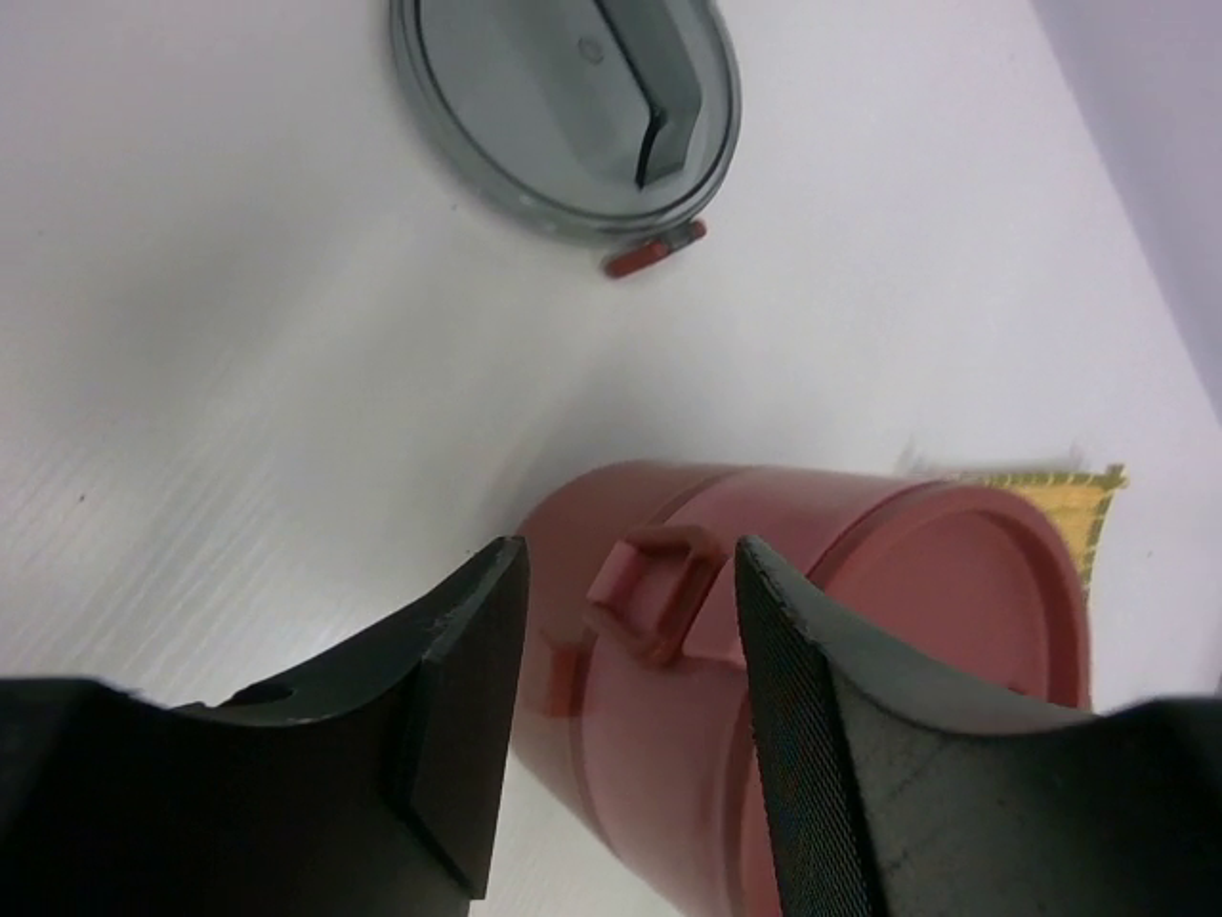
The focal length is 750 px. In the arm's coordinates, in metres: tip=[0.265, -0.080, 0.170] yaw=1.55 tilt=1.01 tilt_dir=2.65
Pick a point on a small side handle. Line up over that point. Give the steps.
Small side handle: at (659, 583)
Spot straight below the gripper: (385, 506)
Gap right in the image ≈ 0.032 m
Gap up in the image ≈ -0.013 m
Image right, in the arm's axes = (cos(yaw), sin(yaw)) = (cos(1.55), sin(1.55)) = (0.021, 1.000)
Image up, in the arm's axes = (-sin(yaw), cos(yaw)) = (-1.000, 0.021)
Move = gap right · image right + gap up · image up = 0.032 · (0.021, 1.000) + (-0.013) · (-1.000, 0.021) = (0.014, 0.032) m
Target = tip + move = (0.265, -0.080) + (0.014, 0.032) = (0.279, -0.048) m
Length of the move = √(0.014² + 0.032²) = 0.035 m
Lined up before the move (within 0.02 m)? 0.035 ≥ 0.02, so no
